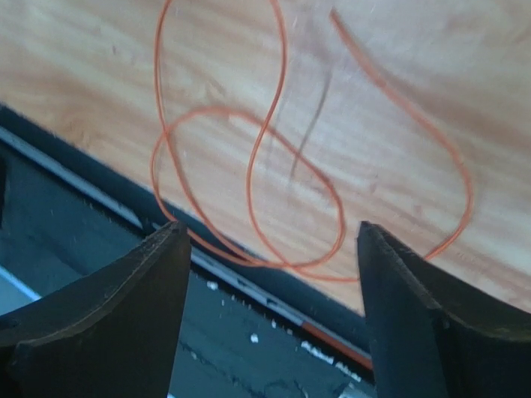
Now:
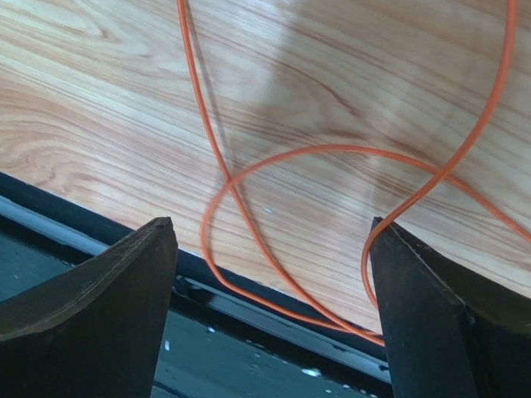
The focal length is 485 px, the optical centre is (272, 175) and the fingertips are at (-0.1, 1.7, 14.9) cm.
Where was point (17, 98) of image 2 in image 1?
[70, 88]
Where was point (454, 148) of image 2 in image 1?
[267, 109]
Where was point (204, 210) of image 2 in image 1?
[151, 156]
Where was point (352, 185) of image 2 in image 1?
[223, 135]
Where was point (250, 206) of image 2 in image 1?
[175, 152]
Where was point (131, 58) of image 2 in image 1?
[125, 64]
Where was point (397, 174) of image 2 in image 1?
[245, 128]
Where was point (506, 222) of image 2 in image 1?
[298, 157]
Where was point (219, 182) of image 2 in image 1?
[160, 135]
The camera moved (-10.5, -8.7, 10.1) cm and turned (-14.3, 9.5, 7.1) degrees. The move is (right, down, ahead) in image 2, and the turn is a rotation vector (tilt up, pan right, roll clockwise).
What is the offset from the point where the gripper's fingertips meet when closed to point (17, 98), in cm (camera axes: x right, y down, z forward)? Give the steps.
Same point in image 1: (70, 88)
Lens distortion: small
Without the rotation = (70, 88) rotated by (14.3, -9.5, -7.1) degrees = (-73, -24)
Disparity in y = -24 - 98 = -122 px
Pixels from centre = -24 - 175 = -199 px
Depth = (focal length * move down - pixels from centre * move ahead) / disparity = (485 * (-8.7) - (-199) * 10.1) / (-122) = (-4219.5 - (-2009.9)) / (-122) = -2209.6 / (-122) = 18.1 cm
Right of the camera = (x - centre x) * depth / focal length = (17 - 272) * 18.1 / 485 = -9.5 cm
Down from the camera = (y - centre y) * depth / focal length = (98 - 175) * 18.1 / 485 = -2.9 cm
From the fingertips = (right, down, depth) - fingertips = (-9.5, -2.9, 18.1) - (-0.1, 1.7, 14.9) = (-9.4, -4.6, 3.2) cm
Would the fingertips close on that exact spot? no
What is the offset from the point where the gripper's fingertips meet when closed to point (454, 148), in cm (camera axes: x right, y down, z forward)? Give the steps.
Same point in image 1: (267, 109)
Lens distortion: small
Without the rotation = (267, 109) rotated by (14.3, -9.5, -7.1) degrees = (165, -17)
Disparity in x = 165 - 454 = -289 px
Pixels from centre = 165 - 272 = -107 px
Depth = (focal length * move right - pixels from centre * move ahead) / disparity = (485 * (-10.5) - (-107) * 10.1) / (-289) = (-5092.5 - (-1080.7)) / (-289) = -4011.8 / (-289) = 13.9 cm
Right of the camera = (x - centre x) * depth / focal length = (454 - 272) * 13.9 / 485 = 5.2 cm
Down from the camera = (y - centre y) * depth / focal length = (148 - 175) * 13.9 / 485 = -0.8 cm
From the fingertips = (right, down, depth) - fingertips = (5.2, -0.8, 13.9) - (-0.1, 1.7, 14.9) = (5.3, -2.5, -1.0) cm
Would the fingertips close on that exact spot? no
